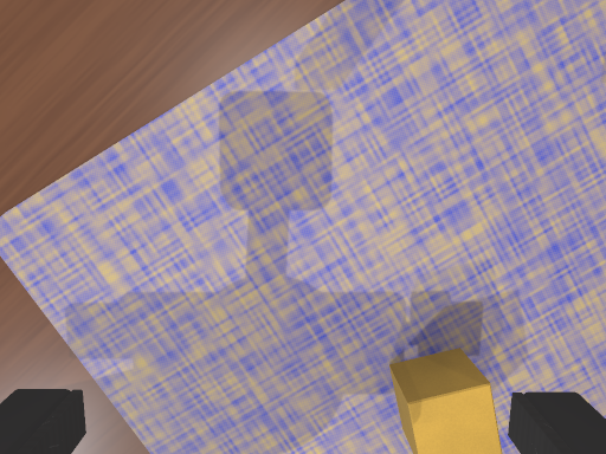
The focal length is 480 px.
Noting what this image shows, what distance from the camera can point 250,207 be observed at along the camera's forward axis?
206 millimetres

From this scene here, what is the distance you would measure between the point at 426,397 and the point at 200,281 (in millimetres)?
105

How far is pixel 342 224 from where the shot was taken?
209mm

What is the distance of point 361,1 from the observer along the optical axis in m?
0.193

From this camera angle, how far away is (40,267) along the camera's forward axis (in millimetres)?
206

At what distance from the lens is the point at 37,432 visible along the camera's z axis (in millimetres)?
96

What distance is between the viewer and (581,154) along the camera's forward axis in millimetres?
208

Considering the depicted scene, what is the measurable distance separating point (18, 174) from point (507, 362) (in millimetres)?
231

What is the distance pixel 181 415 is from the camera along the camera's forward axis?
222 millimetres

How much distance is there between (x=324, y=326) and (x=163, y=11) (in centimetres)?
14.8

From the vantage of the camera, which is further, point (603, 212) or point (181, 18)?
point (603, 212)

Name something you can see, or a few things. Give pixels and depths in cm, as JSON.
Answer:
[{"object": "block", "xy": [445, 404], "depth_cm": 19.0}]

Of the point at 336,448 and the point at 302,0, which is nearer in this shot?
the point at 302,0

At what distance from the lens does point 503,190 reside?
21.0 cm

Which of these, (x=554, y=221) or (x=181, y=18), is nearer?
(x=181, y=18)

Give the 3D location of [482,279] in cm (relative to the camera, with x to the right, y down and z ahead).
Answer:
(8.1, 2.4, 21.7)

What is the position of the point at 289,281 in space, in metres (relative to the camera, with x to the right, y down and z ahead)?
(-0.006, 0.024, 0.212)

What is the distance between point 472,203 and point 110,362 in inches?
6.89
